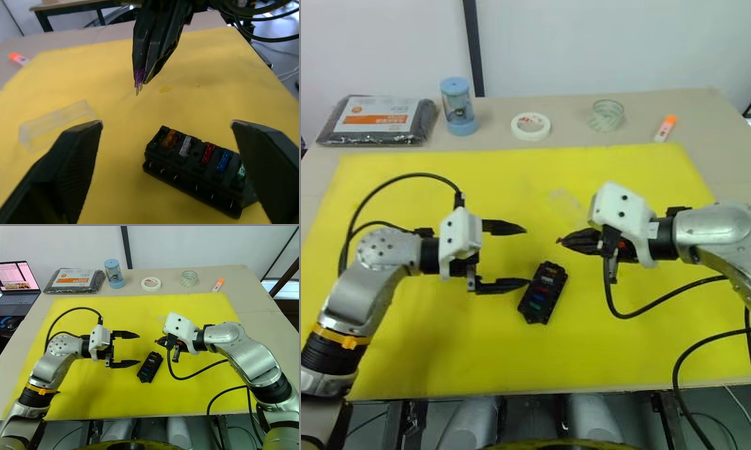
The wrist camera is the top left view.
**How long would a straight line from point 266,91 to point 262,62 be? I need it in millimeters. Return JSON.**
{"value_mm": 83}

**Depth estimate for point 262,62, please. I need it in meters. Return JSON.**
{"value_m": 0.309}

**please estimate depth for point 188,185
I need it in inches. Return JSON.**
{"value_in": 6.3}

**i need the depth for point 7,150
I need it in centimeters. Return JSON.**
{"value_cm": 23.9}

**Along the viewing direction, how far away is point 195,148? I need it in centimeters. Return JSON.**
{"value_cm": 16.6}

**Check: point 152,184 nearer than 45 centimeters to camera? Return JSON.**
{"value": true}

